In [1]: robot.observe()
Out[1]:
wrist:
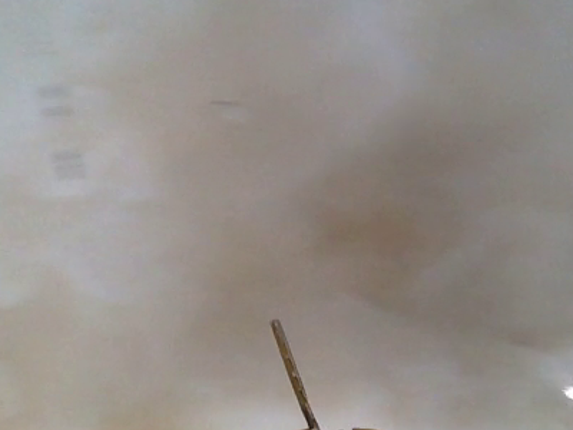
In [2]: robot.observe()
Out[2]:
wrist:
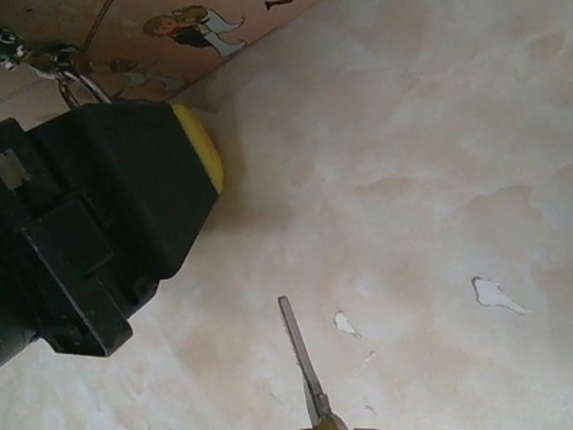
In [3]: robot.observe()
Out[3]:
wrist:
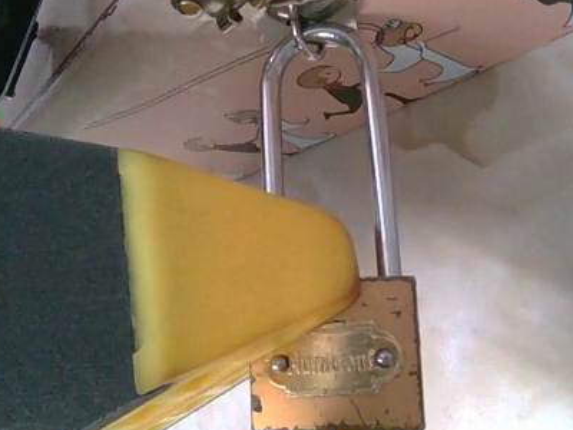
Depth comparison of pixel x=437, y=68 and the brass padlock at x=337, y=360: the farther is pixel x=437, y=68.
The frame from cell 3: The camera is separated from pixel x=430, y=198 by 15 cm.
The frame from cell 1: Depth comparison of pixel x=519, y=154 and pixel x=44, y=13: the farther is pixel x=44, y=13.
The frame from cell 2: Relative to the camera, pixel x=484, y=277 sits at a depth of 15 cm.
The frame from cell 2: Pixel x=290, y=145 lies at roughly 21 cm from the camera.
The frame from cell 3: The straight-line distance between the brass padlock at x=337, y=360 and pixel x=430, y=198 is 8 cm.
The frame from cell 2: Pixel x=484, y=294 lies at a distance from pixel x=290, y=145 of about 9 cm.
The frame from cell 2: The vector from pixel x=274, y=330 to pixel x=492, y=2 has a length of 13 cm.
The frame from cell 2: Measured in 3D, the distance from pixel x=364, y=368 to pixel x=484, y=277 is 5 cm.
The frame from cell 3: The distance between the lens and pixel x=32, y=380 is 8 cm.
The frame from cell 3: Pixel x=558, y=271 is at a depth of 12 cm.
